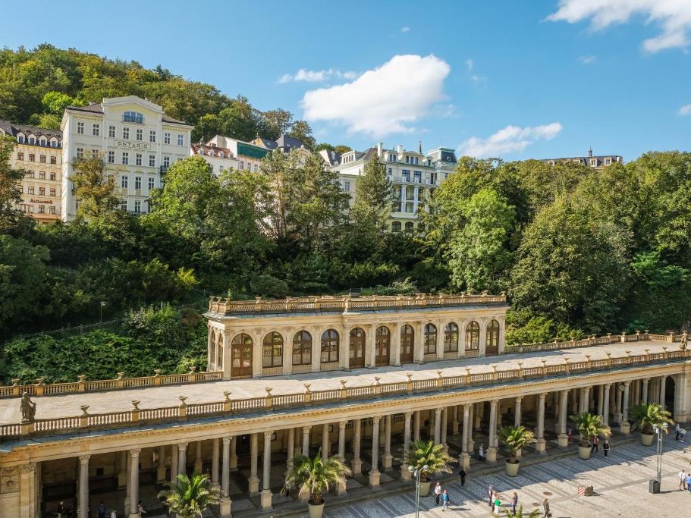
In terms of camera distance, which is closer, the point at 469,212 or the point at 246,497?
the point at 246,497

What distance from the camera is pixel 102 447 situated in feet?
67.8

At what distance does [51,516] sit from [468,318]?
2727cm

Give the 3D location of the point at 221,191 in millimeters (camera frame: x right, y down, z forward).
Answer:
(-11475, -6230, 48273)

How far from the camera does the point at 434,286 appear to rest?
56007mm

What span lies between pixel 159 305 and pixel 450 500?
26475 mm

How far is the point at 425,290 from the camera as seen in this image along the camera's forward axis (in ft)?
183

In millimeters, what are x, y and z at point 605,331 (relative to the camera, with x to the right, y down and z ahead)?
(25584, 7157, 51488)

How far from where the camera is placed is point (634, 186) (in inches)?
2314

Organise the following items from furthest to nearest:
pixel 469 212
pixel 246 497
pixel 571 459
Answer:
pixel 469 212, pixel 571 459, pixel 246 497

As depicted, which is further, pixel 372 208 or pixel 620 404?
pixel 372 208

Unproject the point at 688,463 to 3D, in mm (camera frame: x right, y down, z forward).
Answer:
(21678, 12947, 33110)

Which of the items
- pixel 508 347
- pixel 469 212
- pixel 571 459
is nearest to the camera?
pixel 571 459

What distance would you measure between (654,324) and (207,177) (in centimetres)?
4786

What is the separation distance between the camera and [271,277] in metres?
47.0

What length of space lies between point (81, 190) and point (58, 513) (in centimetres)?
3400

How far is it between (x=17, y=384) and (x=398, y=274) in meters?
39.2

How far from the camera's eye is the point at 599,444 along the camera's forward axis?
35576mm

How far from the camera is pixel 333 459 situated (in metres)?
24.3

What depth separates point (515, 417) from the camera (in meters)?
32.6

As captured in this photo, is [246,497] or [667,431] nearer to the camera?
[246,497]

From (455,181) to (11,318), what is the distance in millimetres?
46271

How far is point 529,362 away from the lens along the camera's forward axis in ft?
121
